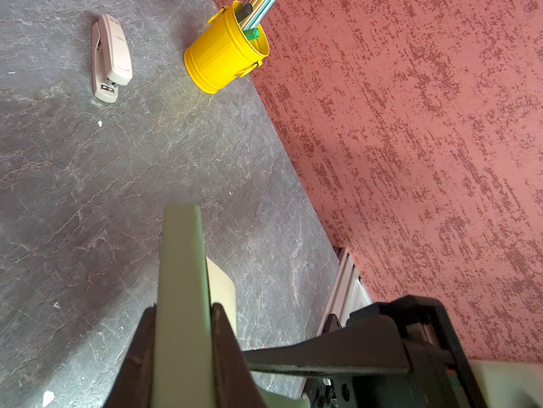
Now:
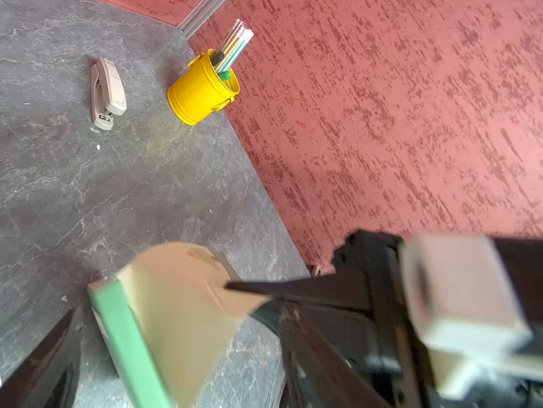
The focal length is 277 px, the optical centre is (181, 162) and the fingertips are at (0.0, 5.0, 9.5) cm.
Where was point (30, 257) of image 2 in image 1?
[15, 259]
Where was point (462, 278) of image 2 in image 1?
out of view
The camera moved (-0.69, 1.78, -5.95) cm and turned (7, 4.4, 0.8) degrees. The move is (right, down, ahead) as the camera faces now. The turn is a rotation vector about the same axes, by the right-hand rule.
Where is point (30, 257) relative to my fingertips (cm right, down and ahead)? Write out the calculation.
Same point in image 1: (15, 259)
Lens distortion: small
Corrected for the turn = (15, 259) rotated by (-7, -4.4, -0.8) degrees = (-24, 308)
Disparity in x = -24 - 30 = -54 px
Pixels from centre = -24 - 181 = -205 px
Depth = (focal length · move right - pixels from centre · move ahead) / disparity = (277 · (-0.69) - (-205) · (-5.95)) / (-54) = (-191.13 - 1219.75) / (-54) = -1410.88 / (-54) = 26.1 cm
Right of the camera ≈ -14.3 cm
Down from the camera ≈ 8.4 cm
From the fingertips = (right, down, depth) - fingertips = (-14.3, 8.4, 26.1) - (0.0, 5.0, 9.5) = (-14.3, 3.4, 16.6) cm
Between the fingers? no
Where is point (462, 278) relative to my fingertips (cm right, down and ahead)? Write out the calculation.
Same point in image 1: out of view, so can't triangulate
Depth by eye ≈ 9.1 cm
Right of the camera ≈ 9.2 cm
Down from the camera ≈ 3.6 cm
From the fingertips = (right, down, depth) - fingertips = (9.2, 3.6, 9.1) - (0.0, 5.0, 9.5) = (9.2, -1.4, -0.4) cm
Between the fingers? no
